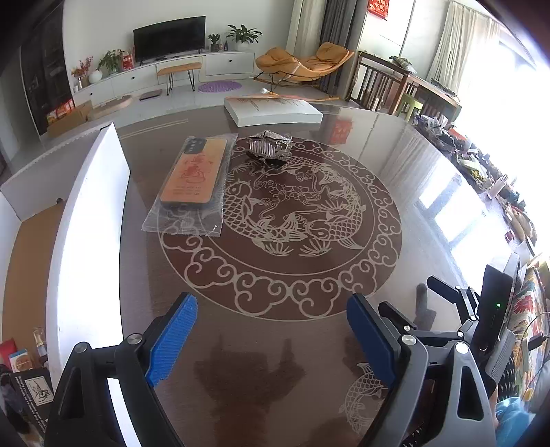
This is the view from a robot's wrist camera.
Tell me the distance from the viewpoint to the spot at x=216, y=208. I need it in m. 0.25 m
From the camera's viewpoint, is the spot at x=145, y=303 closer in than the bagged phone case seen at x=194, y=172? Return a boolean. true
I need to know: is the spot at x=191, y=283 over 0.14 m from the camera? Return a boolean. true
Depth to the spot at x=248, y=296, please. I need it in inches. 8 in
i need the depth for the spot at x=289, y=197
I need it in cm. 29 cm
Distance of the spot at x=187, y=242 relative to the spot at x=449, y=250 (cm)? 41 cm
